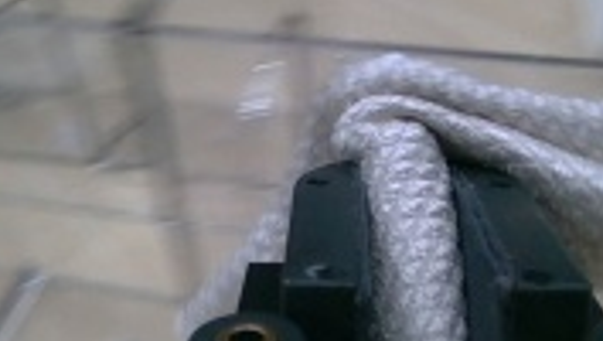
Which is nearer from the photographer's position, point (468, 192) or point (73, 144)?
point (468, 192)

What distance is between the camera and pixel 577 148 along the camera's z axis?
106 millimetres

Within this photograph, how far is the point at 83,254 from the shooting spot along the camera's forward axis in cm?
24.7

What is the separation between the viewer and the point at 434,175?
0.097 metres

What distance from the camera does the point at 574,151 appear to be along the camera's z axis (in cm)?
10.7

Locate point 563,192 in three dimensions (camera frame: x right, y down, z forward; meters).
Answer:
(0.036, 0.003, 0.100)

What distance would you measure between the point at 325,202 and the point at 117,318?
15.2 centimetres

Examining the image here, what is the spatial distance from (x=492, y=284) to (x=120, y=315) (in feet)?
0.564

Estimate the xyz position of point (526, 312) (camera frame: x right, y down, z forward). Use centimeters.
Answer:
(2.2, 1.4, 7.1)

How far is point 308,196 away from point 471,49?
0.261 meters

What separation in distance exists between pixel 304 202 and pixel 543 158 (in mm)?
34

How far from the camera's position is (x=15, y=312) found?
230 millimetres

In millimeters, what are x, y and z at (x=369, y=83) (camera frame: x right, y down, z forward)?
(10, -13, 112)

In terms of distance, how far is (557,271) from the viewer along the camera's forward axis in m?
0.073

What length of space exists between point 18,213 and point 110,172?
0.035 m

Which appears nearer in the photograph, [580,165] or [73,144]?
[580,165]

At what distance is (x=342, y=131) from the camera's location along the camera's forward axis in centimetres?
10.9

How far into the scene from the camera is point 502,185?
0.096m

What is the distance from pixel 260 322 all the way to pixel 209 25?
305mm

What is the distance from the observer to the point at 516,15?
0.360m
